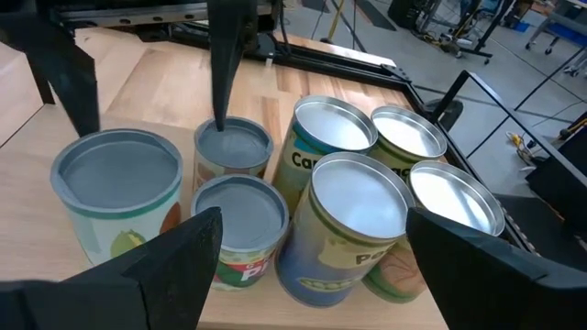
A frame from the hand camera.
Quick one: tapping the taller can at [331, 127] to move it nearer the silver-topped can at [449, 192]. right or left side, as seen in the image?

Left.

Would nudging the camera rightward bring the short green-dotted can at [410, 143] closer to the middle of the view?

Yes.

Turned a quarter turn counterclockwise, would the taller can at [331, 127] sit above the silver-topped can at [449, 192] in the picture?

No.

Which side edge of the image, left or right, would the short green-dotted can at [410, 143] reach first if pushed sideways along the shortest route out?

Right.

